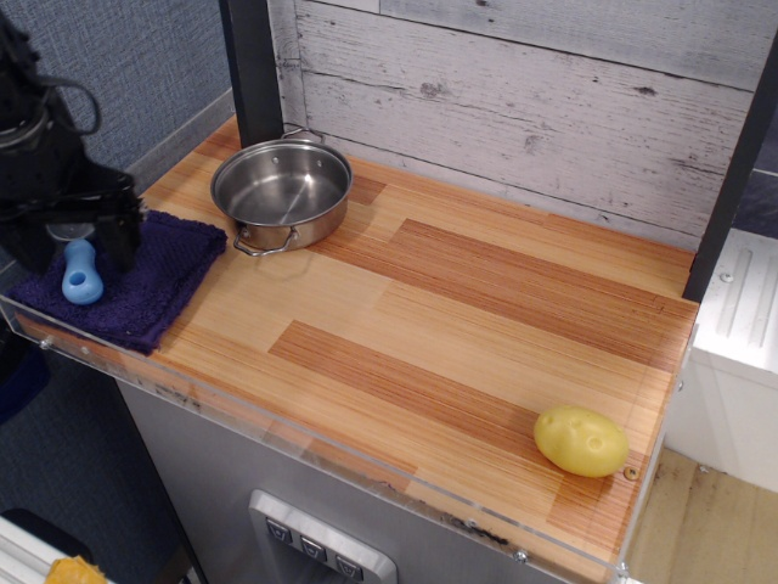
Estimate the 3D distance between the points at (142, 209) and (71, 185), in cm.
4.0
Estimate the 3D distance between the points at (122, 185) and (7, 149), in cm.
5.9
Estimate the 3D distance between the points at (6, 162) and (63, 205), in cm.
4.6
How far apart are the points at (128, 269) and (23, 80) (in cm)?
12.4
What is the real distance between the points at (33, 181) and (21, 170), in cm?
0.8
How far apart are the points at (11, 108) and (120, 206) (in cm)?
7.9
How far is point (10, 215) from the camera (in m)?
0.424
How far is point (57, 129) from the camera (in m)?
0.402
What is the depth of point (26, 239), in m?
0.439
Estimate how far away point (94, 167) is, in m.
0.417
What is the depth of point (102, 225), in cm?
41.5
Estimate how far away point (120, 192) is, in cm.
40.6
